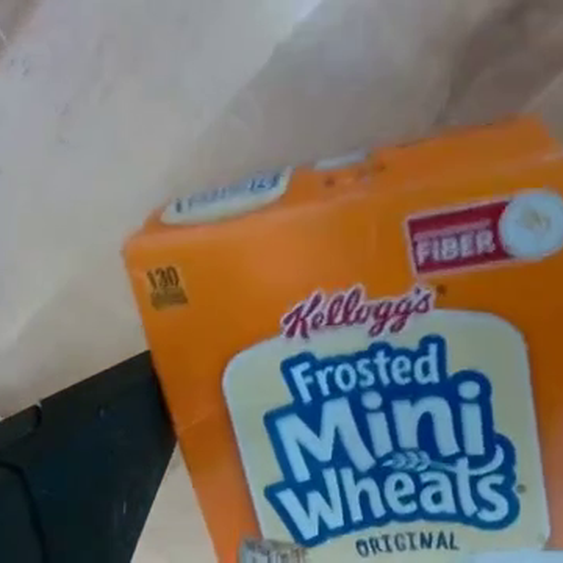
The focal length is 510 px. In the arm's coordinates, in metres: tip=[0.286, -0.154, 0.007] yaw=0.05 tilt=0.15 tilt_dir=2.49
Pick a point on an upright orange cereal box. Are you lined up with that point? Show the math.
Upright orange cereal box: pixel (374, 360)
Spot straight below the gripper: (388, 362)
Error right in the image ≈ -0.001 m
Error up in the image ≈ 0.012 m
Image right, in the arm's axes = (cos(yaw), sin(yaw)) = (cos(0.05), sin(0.05)) = (0.999, 0.050)
Image up, in the arm's axes = (-sin(yaw), cos(yaw)) = (-0.050, 0.999)
Move = error right * image right + error up * image up = -0.001 * (0.999, 0.050) + 0.012 * (-0.050, 0.999) = (-0.002, 0.012) m
New position = tip + move = (0.286, -0.154) + (-0.002, 0.012) = (0.284, -0.142) m
Distance to move = sqrt((-0.002)^2 + 0.012^2) = 0.012 m
Lined up (within 0.02 m)? 0.012 < 0.02, so yes
